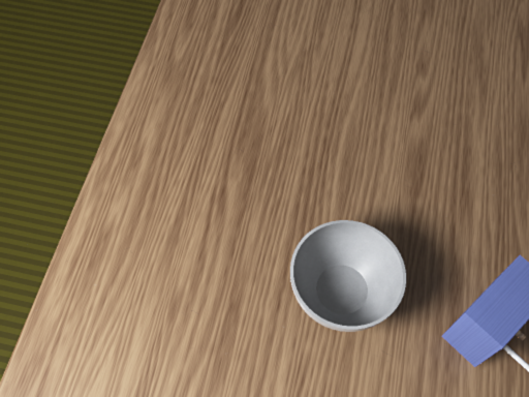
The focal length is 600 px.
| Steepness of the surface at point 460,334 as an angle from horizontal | 90 degrees |
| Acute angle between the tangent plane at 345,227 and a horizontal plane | 79 degrees |
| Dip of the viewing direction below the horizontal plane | 62 degrees |
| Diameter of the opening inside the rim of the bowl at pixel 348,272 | 9.9 cm |
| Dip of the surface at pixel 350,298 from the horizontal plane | 0 degrees |
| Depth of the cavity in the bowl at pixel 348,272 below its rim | 4.5 cm |
